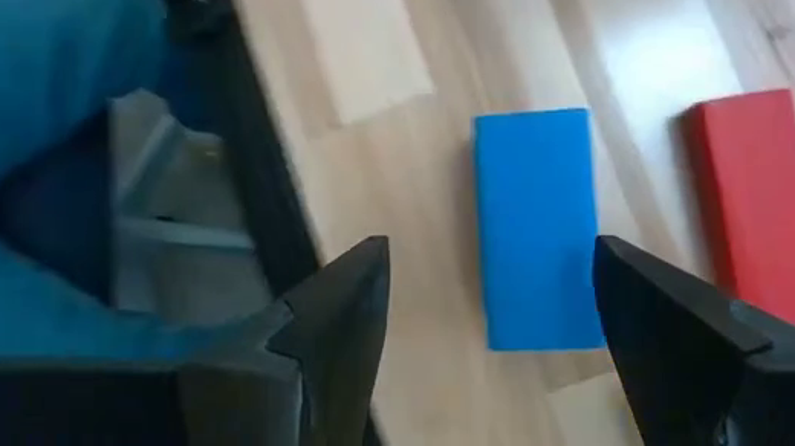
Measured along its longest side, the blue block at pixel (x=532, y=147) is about 61 mm.
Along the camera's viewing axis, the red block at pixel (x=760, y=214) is 132 mm out.
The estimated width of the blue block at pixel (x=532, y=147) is 30 mm.
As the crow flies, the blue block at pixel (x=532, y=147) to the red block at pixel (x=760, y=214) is 65 mm.
